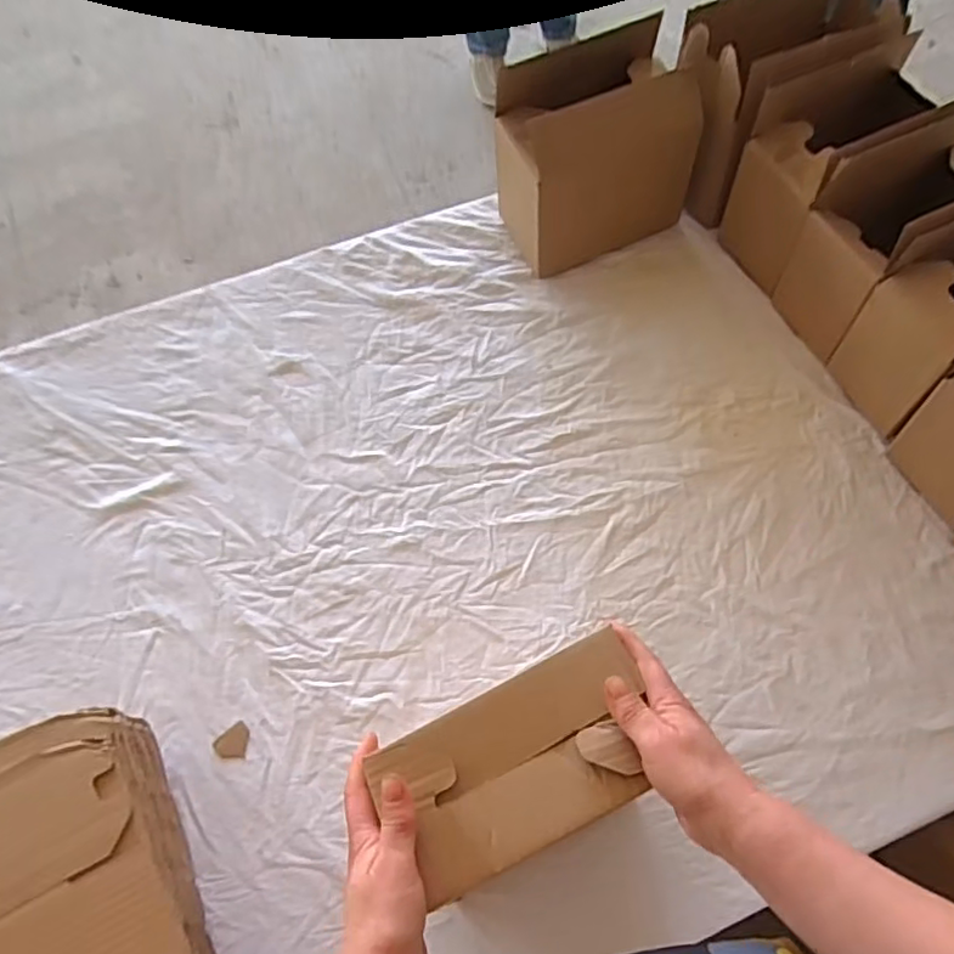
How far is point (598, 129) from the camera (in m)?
0.75
